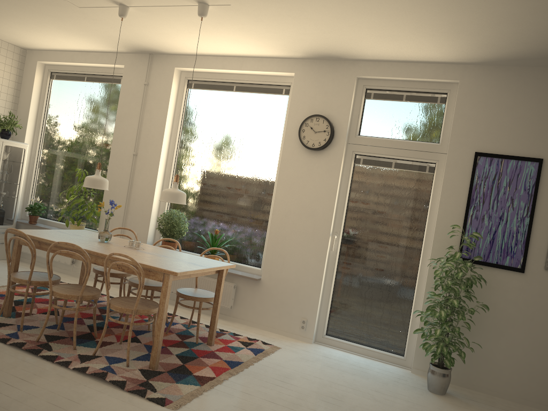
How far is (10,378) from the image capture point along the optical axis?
3013mm

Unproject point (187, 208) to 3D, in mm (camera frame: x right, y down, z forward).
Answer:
(-1045, 77, 5702)

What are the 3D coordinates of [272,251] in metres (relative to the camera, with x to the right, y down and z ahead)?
(-0.02, 0.53, 5.04)

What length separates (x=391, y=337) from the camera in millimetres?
4621

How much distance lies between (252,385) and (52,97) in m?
5.18

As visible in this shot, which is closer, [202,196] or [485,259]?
[485,259]

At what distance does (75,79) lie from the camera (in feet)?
21.4

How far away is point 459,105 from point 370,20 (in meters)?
1.28

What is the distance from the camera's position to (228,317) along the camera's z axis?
17.0 ft

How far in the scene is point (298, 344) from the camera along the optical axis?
4.73 m

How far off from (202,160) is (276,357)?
2.52m

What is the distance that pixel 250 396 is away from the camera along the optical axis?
10.9 feet

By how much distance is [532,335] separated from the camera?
13.3 feet

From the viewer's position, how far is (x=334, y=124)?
191 inches

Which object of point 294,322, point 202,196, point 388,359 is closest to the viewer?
point 388,359

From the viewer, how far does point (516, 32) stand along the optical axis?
353 cm

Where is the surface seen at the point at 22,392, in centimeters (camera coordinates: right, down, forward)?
(-151, 115, 285)

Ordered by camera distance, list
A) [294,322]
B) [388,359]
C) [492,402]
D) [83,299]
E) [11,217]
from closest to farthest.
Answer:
[83,299] < [492,402] < [388,359] < [294,322] < [11,217]

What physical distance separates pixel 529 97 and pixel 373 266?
208 centimetres

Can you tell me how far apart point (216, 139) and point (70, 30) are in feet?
6.67

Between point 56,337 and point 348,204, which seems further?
point 348,204

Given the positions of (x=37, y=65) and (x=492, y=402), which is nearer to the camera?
(x=492, y=402)

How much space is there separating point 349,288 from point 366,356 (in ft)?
2.20
